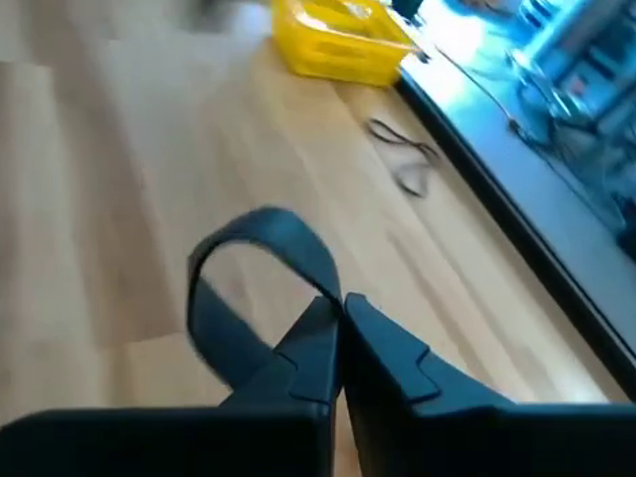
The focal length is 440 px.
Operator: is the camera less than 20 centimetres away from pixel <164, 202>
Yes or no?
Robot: No.
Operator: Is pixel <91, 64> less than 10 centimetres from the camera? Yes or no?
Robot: No.
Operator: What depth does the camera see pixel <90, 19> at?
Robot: 37.1 centimetres or so.
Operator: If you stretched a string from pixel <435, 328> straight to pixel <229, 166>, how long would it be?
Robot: Around 19.1 centimetres, point to point.
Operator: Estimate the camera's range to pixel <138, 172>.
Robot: 28.8 centimetres.
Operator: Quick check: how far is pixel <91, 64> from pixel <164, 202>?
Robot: Estimated: 14.7 centimetres.
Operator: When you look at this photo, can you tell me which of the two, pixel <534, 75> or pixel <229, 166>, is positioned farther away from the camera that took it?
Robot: I think pixel <534, 75>.
